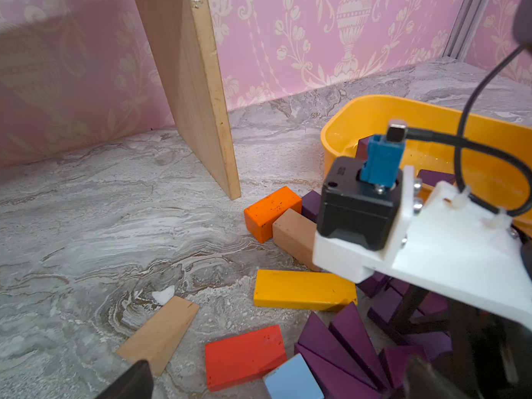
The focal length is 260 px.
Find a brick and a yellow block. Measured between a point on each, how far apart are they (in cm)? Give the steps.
Brick: at (242, 357), depth ≈ 19.5 cm
Yellow block: at (286, 289), depth ≈ 23.0 cm
Gap in the image plane ≈ 5.2 cm
Depth gap = 23.0 - 19.5 = 3.5 cm
Total distance = √(gap in the image plane² + depth gap²) = √(5.2² + 3.5²) = 6.3 cm
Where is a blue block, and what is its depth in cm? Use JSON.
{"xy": [293, 389], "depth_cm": 16.8}
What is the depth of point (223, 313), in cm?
23.4
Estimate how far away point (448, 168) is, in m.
0.349
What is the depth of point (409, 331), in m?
0.195
